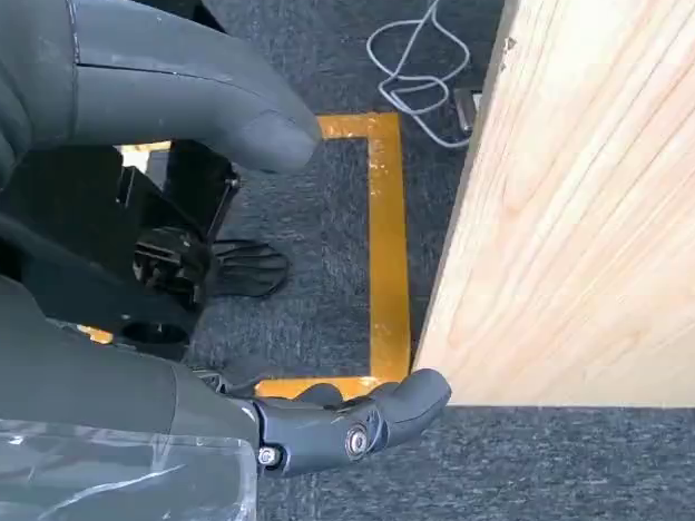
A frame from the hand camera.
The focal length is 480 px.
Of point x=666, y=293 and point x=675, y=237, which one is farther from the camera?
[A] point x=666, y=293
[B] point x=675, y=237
A
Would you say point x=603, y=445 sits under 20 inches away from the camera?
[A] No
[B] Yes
A
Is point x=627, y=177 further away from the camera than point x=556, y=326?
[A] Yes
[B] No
B
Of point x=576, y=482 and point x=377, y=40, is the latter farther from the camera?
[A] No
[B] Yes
B
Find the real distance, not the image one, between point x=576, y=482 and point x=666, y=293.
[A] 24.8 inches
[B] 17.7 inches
B
